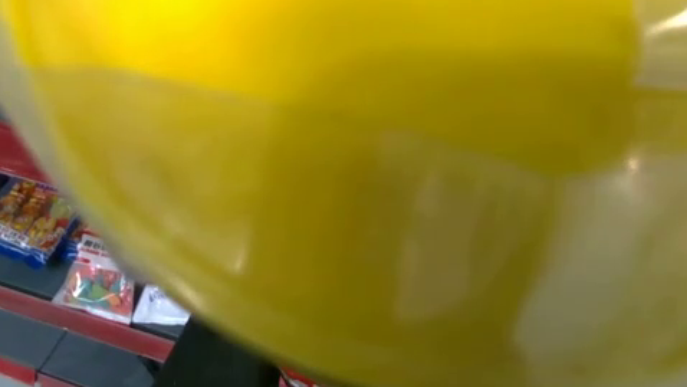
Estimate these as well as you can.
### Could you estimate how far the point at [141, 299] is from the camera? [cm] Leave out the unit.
68.1

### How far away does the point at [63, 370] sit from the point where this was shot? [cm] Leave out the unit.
102.0

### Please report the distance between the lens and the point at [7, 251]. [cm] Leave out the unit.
71.6

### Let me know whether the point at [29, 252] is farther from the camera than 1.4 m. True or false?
false

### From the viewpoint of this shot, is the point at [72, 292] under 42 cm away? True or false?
false

